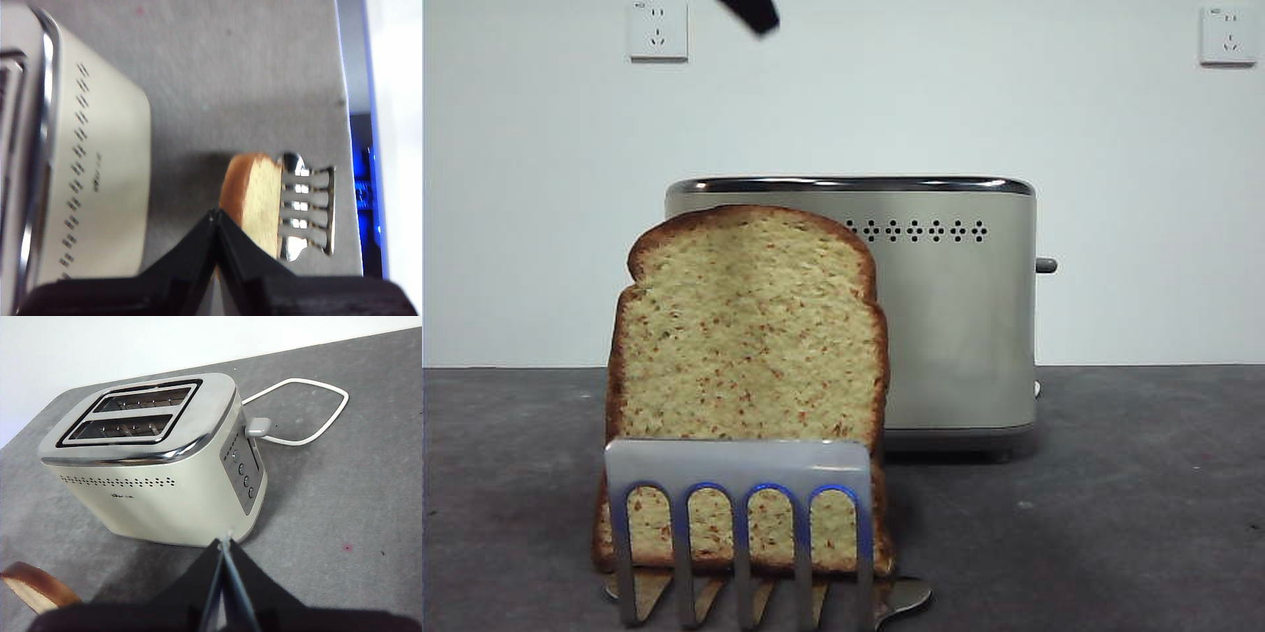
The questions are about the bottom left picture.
tool tip to the toaster at (150, 466): 19.5 centimeters
